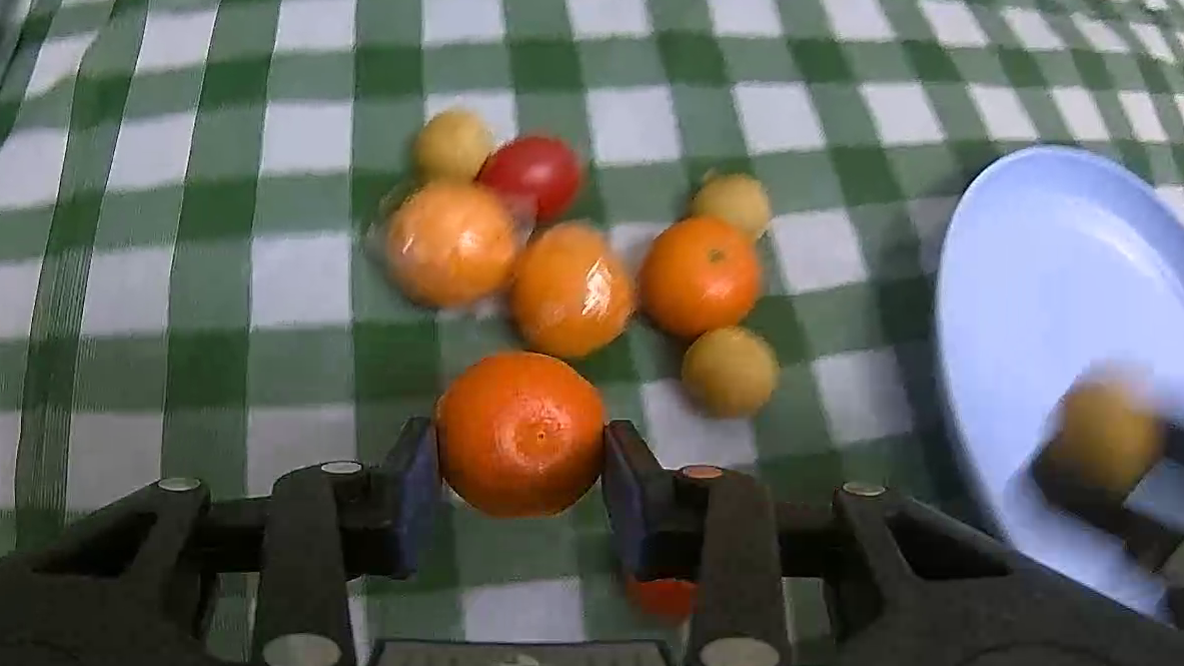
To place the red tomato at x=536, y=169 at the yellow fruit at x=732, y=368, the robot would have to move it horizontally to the right in the image.
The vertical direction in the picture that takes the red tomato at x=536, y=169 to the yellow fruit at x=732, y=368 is down.
